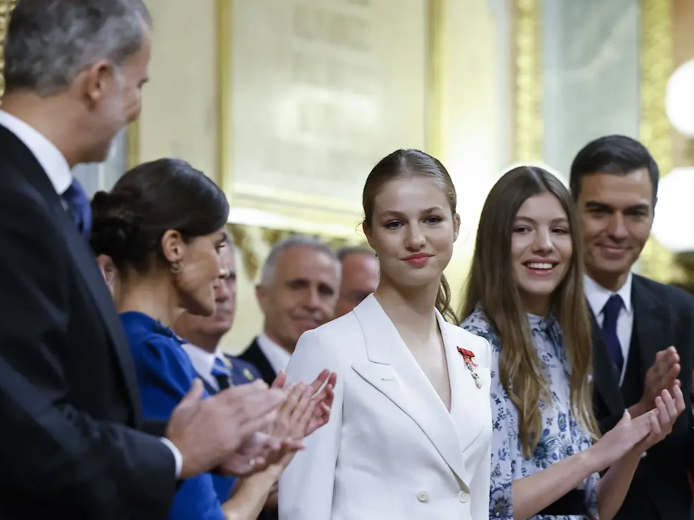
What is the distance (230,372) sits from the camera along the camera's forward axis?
10.4 metres

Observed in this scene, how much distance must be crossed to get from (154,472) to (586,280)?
15.9 feet

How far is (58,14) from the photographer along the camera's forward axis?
4325 millimetres

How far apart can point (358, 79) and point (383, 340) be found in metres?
8.71

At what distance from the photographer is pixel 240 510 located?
5793 mm

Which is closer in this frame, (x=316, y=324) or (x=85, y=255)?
(x=85, y=255)

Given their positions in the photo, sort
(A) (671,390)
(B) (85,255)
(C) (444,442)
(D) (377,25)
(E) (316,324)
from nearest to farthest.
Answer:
(B) (85,255), (C) (444,442), (A) (671,390), (E) (316,324), (D) (377,25)

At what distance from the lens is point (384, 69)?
15.5 metres

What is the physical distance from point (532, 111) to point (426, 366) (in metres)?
11.4

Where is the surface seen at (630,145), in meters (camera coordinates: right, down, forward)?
(0.94, -0.38, 9.26)

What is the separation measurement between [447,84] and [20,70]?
39.6 ft

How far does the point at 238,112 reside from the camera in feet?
44.0

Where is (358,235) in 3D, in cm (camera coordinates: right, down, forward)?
(6, -13, 1473)

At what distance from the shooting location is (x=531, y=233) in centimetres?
778

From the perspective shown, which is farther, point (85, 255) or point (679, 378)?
point (679, 378)

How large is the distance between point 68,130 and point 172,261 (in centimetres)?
148

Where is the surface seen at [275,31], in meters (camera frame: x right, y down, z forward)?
(-0.36, -1.15, 13.98)

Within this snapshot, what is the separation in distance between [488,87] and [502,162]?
489 mm

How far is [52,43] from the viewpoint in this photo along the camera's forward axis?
432cm

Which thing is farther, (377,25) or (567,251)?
(377,25)

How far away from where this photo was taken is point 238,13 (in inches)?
531

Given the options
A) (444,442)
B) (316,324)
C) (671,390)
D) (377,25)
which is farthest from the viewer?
(377,25)

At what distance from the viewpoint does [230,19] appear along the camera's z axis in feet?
43.8
